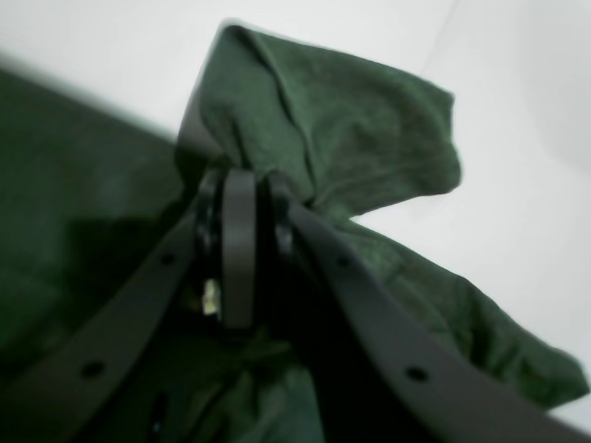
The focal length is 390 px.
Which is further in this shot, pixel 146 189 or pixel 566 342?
pixel 566 342

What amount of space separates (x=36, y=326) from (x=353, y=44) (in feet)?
0.67

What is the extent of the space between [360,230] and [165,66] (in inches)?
4.93

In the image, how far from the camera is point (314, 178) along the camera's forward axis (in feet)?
0.58

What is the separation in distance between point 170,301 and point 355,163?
13.4 cm

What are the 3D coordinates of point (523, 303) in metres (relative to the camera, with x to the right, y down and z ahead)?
(0.147, 0.054, 0.269)

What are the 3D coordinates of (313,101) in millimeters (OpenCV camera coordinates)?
(7, -54, 181)

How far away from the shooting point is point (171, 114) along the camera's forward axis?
0.597 ft

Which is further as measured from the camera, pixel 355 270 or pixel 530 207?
pixel 530 207

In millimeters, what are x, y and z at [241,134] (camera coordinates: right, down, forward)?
(-24, -37, 166)

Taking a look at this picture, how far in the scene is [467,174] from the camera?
242mm

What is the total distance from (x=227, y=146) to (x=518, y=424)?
14.3 cm

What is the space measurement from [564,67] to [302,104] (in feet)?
0.57

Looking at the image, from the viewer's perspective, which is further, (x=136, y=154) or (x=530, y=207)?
(x=530, y=207)

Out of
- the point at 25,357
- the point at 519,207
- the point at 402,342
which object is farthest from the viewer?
the point at 519,207

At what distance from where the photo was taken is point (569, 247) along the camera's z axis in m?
0.27

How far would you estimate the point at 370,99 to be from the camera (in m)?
0.19

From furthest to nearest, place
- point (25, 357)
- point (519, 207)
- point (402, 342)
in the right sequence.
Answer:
point (519, 207) → point (25, 357) → point (402, 342)

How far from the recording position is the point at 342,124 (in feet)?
0.60

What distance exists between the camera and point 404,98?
0.618 ft

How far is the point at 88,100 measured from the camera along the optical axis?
0.569 ft

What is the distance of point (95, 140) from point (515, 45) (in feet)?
0.77

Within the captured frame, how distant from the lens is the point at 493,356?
8.30 inches
